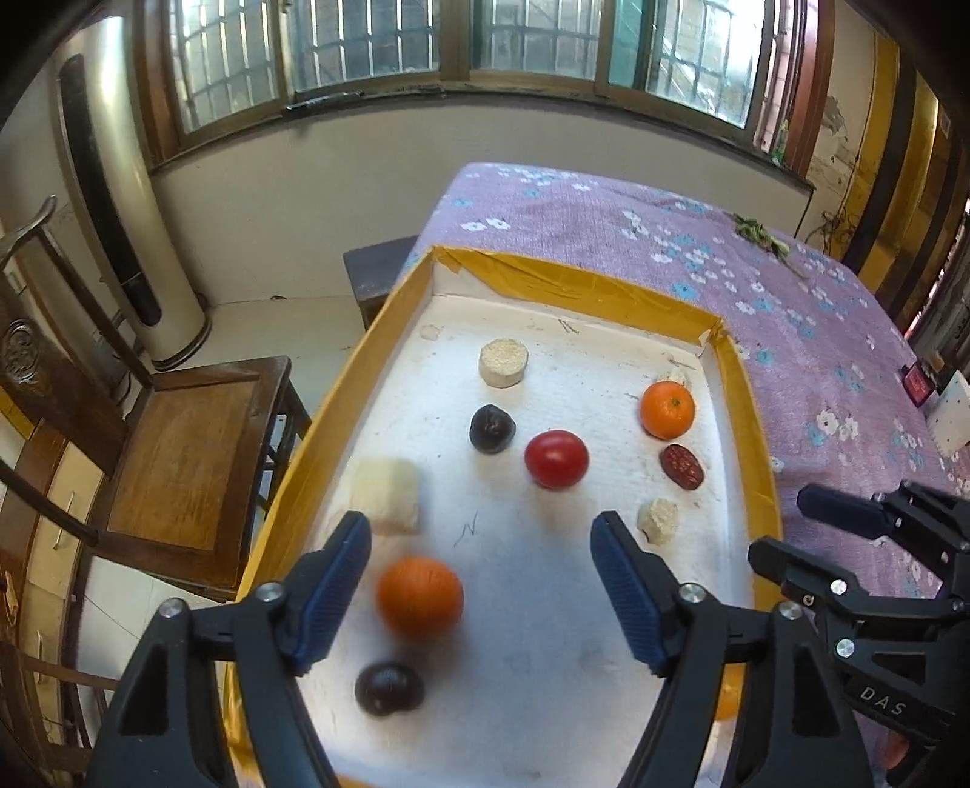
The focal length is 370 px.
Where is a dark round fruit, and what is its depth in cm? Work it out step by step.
Pixel: (493, 428)
Edges: (480, 451), (501, 410)
Apparent span = √((501 - 480)² + (451 - 410)²) = 46 px
Real span ≈ 2.4 cm
Distance from the camera = focal length × real span / apparent span = 370 × 2.4 / 46 = 19.3 cm
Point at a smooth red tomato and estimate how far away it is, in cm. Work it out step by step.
Pixel: (557, 458)
Edges: (527, 468), (587, 449)
Apparent span = √((587 - 527)² + (468 - 449)²) = 63 px
Real span ≈ 3.0 cm
Distance from the camera = focal length × real span / apparent span = 370 × 3.0 / 63 = 17.6 cm
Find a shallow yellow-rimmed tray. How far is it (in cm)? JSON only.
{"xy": [537, 690], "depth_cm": 12.8}
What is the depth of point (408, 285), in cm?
22.2
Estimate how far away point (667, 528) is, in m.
0.165
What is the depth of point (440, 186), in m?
1.092
